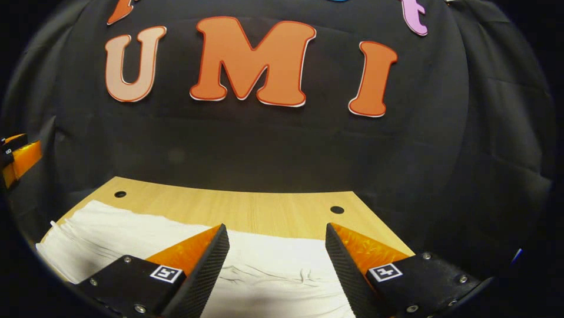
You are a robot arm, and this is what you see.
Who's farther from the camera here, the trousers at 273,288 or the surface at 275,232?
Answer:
the surface at 275,232
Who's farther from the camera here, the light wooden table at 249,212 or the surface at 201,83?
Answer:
the light wooden table at 249,212
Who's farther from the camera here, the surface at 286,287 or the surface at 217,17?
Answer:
the surface at 217,17
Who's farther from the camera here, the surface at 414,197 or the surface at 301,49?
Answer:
the surface at 414,197
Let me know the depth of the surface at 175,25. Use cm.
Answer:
approx. 37.0 cm
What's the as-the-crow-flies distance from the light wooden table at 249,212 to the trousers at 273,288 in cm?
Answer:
approx. 32.0 cm
